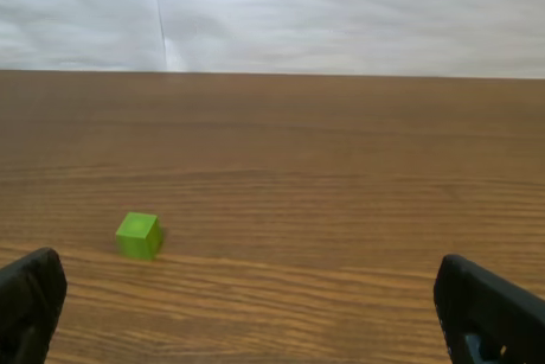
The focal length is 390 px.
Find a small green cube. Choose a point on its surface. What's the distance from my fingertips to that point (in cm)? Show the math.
Where the fingertips would meet: at (248, 274), depth ~ 9.9 cm
Small green cube: at (139, 232), depth ~ 31.5 cm
Forward = object depth - fingertip depth = 31.5 - 9.9 = 21.6 cm
Right of the fingertips ~ -8.8 cm
Down from the fingertips ~ 3.3 cm
Total distance = sqrt(forward**2 + right**2 + down**2) = sqrt(21.6**2 + (-8.8)**2 + 3.3**2) = 23.6 cm
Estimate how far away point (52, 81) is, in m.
0.645
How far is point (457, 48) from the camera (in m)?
0.578
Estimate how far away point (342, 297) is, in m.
0.284
